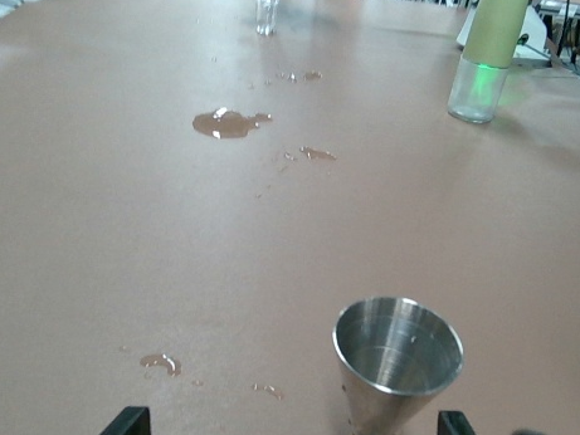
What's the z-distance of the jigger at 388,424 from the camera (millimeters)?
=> About 177 mm from the camera.
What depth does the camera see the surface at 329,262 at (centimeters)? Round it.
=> I'd estimate 41 cm.
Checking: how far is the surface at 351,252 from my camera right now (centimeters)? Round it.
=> I'd estimate 42 cm.
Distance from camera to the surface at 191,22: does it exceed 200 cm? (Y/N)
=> N.
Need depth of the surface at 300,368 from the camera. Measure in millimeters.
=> Roughly 306 mm.
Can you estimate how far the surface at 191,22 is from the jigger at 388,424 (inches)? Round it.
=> I'd say 42 in.
